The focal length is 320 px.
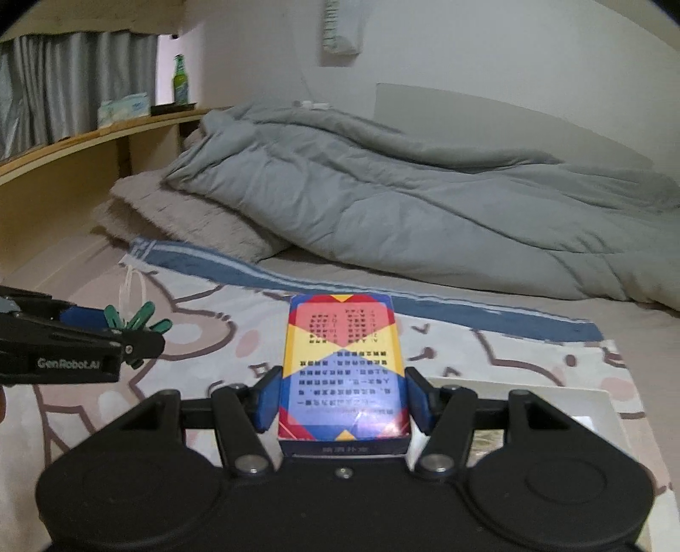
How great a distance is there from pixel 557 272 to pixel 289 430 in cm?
66.8

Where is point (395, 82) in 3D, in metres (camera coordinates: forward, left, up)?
(0.916, -0.167, 0.742)

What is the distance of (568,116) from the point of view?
0.807 metres

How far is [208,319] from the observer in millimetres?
474

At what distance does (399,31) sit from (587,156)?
2.672 ft

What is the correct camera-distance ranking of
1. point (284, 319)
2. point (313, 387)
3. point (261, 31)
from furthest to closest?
1. point (261, 31)
2. point (284, 319)
3. point (313, 387)

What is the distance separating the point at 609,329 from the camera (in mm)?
489

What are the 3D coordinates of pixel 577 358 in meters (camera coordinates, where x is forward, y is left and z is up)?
(0.410, -0.376, -0.103)

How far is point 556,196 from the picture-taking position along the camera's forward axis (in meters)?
0.664

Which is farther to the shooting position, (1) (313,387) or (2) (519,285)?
(2) (519,285)

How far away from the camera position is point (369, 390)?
0.401 ft

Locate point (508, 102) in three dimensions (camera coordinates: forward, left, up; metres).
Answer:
(0.854, -0.566, 0.675)

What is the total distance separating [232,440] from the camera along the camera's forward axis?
6.3 centimetres

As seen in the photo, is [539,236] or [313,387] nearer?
[313,387]

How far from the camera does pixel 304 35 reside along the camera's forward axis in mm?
867

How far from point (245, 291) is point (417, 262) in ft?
1.081

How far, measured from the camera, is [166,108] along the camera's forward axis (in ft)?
2.685

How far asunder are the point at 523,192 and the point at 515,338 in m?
0.424

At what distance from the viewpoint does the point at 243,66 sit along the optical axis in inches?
38.08

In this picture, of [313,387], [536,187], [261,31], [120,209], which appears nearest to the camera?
[313,387]

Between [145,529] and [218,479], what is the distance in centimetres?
1.8

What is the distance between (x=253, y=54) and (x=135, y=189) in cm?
79.1

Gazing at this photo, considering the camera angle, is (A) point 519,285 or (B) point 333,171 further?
(B) point 333,171
